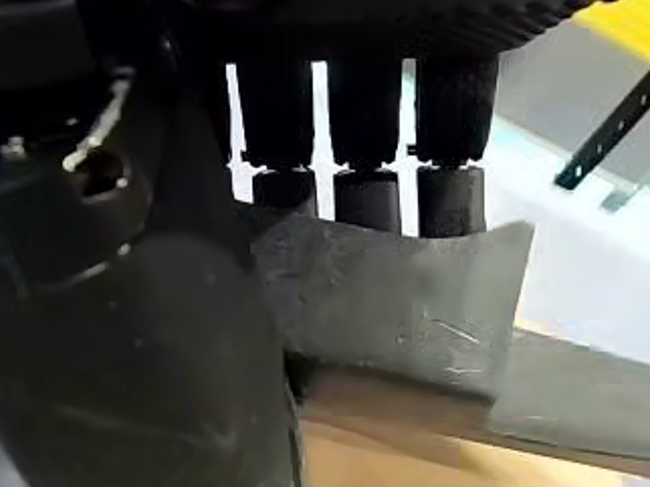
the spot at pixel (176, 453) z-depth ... 6.9 centimeters
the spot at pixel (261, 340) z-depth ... 7.1 centimeters
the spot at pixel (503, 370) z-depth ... 9.4 centimeters
